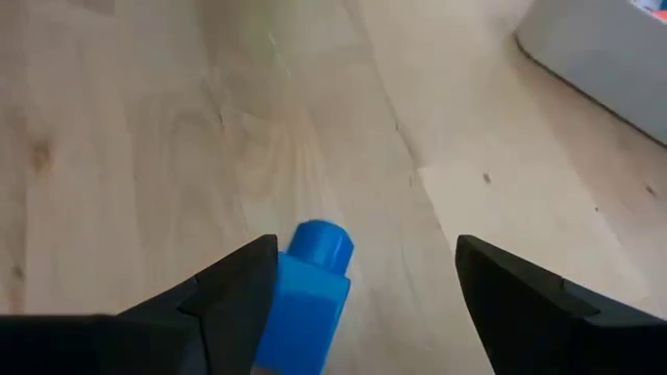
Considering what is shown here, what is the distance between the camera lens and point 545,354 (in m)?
0.066

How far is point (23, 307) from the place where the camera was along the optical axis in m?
0.144

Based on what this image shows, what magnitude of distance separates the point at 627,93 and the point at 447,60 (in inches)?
4.20

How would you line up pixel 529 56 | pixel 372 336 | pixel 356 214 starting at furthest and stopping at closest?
1. pixel 529 56
2. pixel 356 214
3. pixel 372 336

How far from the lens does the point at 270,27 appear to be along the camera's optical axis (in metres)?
0.219

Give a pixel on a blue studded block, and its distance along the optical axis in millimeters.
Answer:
(311, 280), 122 millimeters

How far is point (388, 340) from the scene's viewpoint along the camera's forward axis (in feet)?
0.495

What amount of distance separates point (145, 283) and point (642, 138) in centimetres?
29.8

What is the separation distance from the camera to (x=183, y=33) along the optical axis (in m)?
0.211

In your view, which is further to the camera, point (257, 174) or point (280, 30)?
point (280, 30)

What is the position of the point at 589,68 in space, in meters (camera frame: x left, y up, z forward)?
(-0.155, 0.074, 0.202)

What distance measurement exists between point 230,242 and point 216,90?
3.66 inches

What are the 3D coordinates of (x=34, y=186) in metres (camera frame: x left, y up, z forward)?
(0.150, 0.001, 0.165)

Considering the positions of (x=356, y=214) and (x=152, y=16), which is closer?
(x=356, y=214)

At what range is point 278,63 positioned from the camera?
0.208 metres

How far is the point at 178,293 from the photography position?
0.213 ft

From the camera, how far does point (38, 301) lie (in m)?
0.145

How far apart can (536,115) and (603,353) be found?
0.193 m
